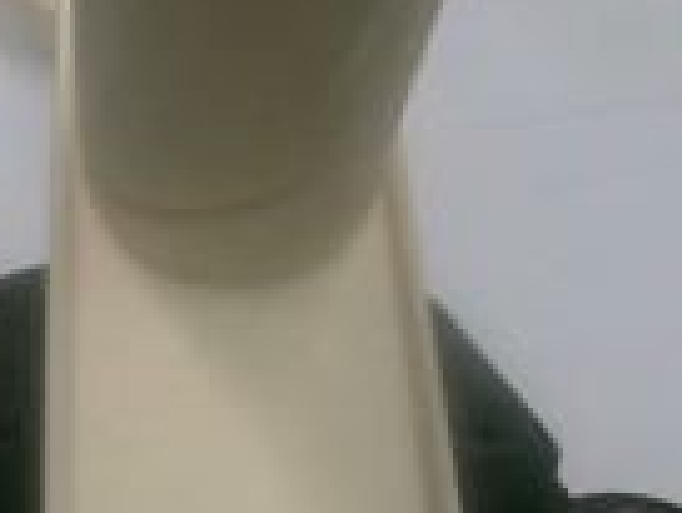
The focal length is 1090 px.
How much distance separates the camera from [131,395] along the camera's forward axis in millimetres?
81

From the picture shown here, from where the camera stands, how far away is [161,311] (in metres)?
0.087

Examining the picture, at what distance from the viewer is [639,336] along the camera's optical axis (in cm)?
31.3

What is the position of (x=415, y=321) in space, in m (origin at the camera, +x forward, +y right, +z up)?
(0.090, 0.005, -0.005)

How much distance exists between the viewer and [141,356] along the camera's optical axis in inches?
3.30

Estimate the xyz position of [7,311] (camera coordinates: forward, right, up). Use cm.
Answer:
(9.5, -3.0, -0.5)

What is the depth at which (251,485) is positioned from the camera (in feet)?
0.256

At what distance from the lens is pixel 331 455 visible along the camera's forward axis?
81 millimetres

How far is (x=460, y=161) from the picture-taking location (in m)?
0.346

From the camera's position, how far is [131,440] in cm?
7.9

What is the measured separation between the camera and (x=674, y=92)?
0.413 metres

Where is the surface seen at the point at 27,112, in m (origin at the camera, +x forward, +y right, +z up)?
(0.301, -0.089, 0.042)
